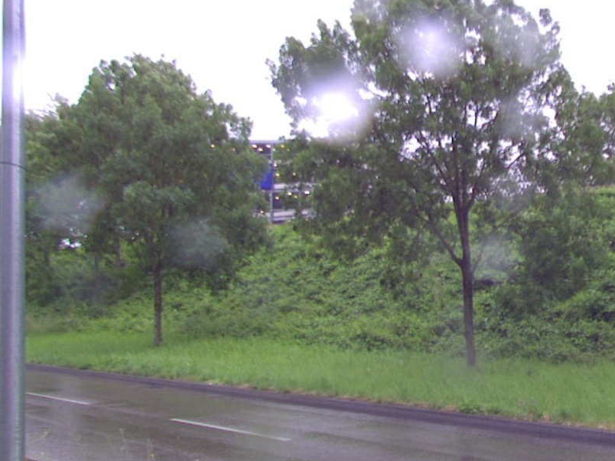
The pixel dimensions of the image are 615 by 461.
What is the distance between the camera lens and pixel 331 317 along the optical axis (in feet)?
94.8

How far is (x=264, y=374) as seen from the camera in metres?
18.2

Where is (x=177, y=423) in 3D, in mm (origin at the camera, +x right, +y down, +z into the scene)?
(-1925, 2851, 12138)

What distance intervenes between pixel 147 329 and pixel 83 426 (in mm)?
23326

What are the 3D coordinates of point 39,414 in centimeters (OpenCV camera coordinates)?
(-426, 293, 1350)

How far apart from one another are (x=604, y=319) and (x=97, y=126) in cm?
1690

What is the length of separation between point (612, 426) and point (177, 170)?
79.3ft

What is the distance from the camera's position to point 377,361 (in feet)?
67.1

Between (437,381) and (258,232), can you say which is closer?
(437,381)

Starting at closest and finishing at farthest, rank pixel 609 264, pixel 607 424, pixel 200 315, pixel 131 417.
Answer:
pixel 607 424, pixel 131 417, pixel 609 264, pixel 200 315

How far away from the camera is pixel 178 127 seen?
26.6 metres

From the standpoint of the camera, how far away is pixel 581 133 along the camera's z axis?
1592 cm

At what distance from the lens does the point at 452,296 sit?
2543 cm

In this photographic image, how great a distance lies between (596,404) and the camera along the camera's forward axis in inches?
422

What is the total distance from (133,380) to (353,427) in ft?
26.1

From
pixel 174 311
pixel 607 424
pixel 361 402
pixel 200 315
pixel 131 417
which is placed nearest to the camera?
pixel 607 424

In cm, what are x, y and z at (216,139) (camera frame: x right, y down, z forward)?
(-299, -302, 2808)

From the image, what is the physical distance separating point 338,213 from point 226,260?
9642mm

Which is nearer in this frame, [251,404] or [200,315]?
[251,404]

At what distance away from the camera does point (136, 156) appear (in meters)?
25.9

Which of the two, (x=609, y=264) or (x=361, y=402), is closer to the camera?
(x=361, y=402)

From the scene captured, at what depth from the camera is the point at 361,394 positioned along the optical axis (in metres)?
14.1

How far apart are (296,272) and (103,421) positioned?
22.2 m
